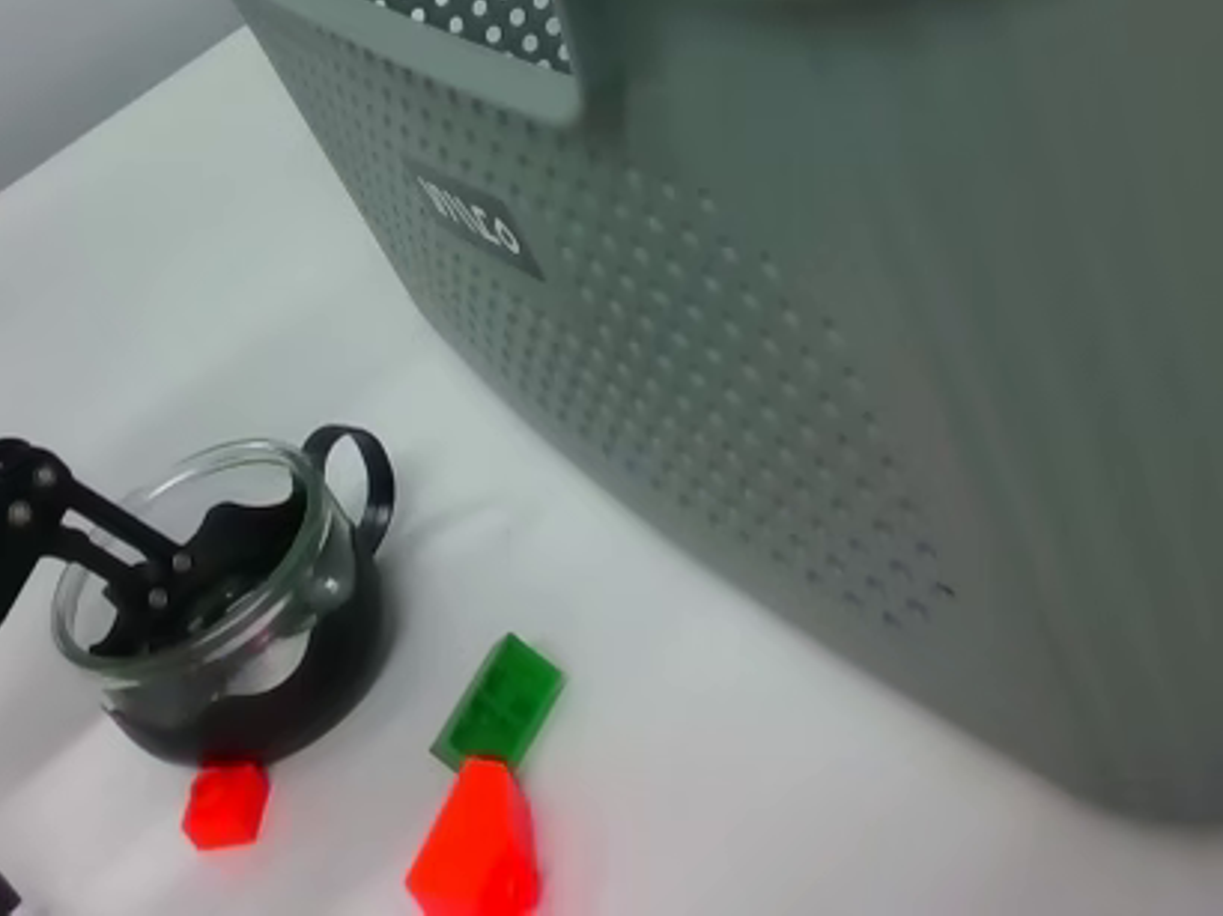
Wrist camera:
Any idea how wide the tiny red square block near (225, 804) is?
19 millimetres
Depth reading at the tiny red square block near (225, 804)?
422 millimetres
